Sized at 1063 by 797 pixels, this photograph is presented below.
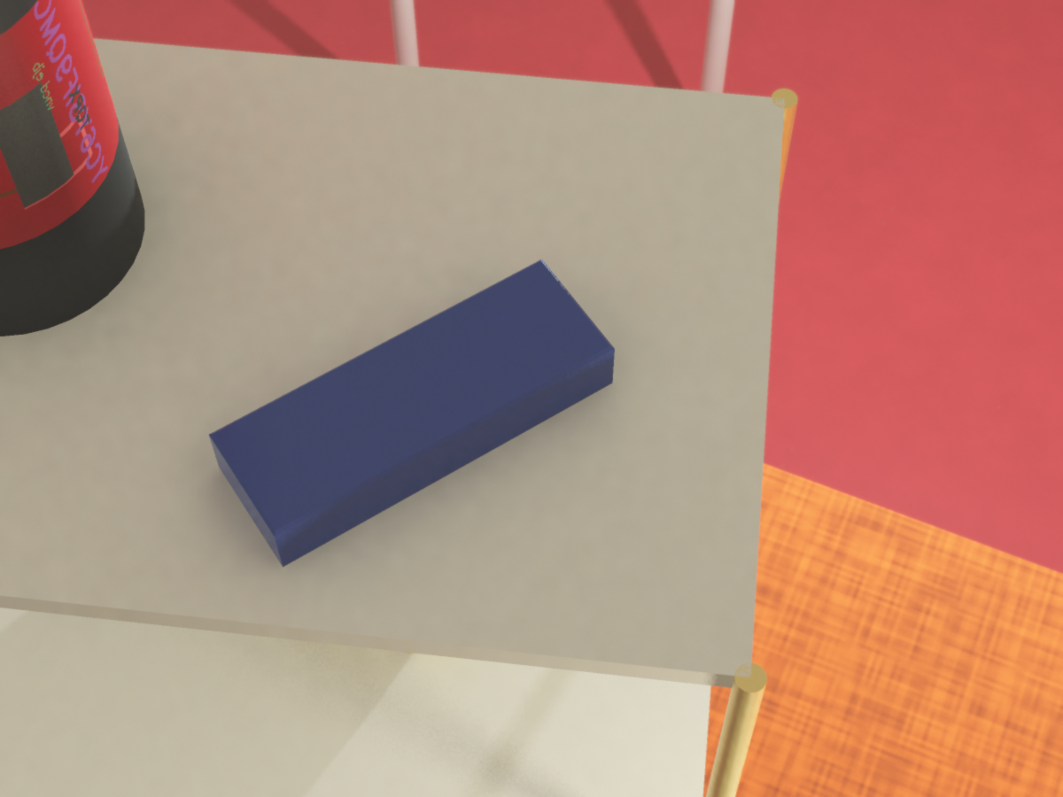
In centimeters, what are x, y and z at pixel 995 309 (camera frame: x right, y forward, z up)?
(56.7, 214.4, 10.9)

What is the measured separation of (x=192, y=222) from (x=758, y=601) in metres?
0.641

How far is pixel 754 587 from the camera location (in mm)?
464

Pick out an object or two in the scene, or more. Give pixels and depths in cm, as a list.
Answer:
- block (412,410): 47.1 cm

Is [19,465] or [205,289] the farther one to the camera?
[205,289]

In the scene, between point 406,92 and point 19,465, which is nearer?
point 19,465

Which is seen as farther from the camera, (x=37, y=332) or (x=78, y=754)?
(x=78, y=754)

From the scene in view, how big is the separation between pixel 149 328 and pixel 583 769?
23.8cm

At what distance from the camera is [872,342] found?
212.0 cm

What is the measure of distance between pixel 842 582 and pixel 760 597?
5.3 centimetres

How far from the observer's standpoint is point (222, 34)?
2.393 meters

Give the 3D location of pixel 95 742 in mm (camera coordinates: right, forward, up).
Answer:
(-159, 641, -126)

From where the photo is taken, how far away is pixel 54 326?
51.0 centimetres

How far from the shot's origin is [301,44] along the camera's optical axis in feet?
7.814

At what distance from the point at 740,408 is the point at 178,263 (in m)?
0.172

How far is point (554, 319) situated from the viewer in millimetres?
486

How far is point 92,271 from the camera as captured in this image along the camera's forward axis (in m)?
0.503

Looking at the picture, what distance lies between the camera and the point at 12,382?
0.500m
